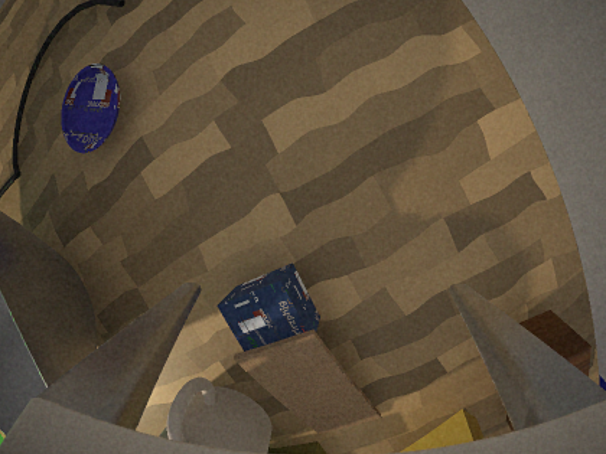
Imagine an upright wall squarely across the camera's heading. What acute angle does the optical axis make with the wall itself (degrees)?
roughly 15 deg
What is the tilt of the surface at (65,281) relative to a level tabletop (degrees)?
roughly 52 deg
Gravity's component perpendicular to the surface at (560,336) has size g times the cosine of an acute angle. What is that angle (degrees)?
roughly 90 deg
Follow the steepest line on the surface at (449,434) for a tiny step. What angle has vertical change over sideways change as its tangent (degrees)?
roughly 90 deg
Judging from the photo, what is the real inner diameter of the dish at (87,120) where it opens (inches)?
roughly 2.5 in
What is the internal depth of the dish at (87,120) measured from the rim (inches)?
roughly 0.4 in
